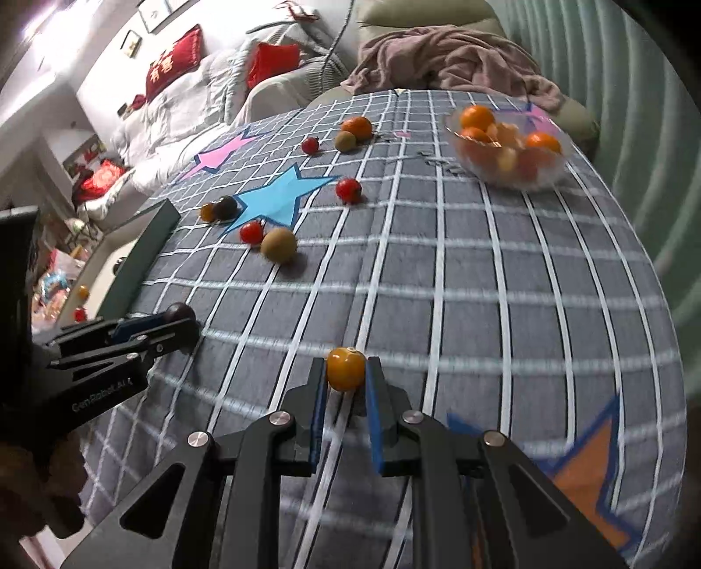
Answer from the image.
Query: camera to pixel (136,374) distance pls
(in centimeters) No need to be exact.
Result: ~10 centimeters
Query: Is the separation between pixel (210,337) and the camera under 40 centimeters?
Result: Yes
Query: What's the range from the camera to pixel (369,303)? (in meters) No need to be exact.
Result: ~0.16 meters
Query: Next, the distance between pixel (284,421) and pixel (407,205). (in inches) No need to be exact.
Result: ~7 inches
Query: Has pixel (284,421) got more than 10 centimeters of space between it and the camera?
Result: No
